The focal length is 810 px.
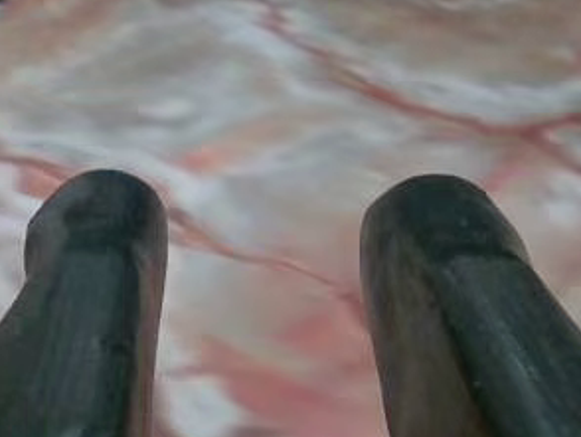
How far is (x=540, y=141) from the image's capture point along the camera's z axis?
1.266ft

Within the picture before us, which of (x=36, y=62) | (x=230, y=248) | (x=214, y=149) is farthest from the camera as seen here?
(x=36, y=62)

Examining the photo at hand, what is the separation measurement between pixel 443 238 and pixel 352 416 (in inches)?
6.35

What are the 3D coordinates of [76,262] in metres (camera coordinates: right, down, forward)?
(-0.021, 0.004, 0.078)

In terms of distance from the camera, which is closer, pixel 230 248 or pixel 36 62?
pixel 230 248

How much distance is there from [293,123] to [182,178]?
0.074 meters

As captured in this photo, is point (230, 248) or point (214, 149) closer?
point (230, 248)

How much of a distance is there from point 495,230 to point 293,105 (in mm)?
324

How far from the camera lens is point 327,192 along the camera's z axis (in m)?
0.343

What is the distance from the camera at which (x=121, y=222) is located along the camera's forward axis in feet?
0.289

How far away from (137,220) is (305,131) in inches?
11.88

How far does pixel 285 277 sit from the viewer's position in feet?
0.969

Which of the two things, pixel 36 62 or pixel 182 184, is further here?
pixel 36 62

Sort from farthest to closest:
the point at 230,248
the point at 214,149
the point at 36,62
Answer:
the point at 36,62 → the point at 214,149 → the point at 230,248

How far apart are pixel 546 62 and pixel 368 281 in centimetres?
39.0

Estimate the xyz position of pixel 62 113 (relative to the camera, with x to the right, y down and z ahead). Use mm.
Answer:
(-118, -54, 401)

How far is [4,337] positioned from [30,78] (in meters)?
0.400

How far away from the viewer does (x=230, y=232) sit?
31.8 cm

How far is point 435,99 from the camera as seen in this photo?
42.0cm

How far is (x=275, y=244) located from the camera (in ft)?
1.025

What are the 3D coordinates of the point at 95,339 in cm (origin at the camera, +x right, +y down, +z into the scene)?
(-1.6, 1.0, 6.6)

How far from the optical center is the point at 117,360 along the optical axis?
0.065 metres

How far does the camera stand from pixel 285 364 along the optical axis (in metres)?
0.260
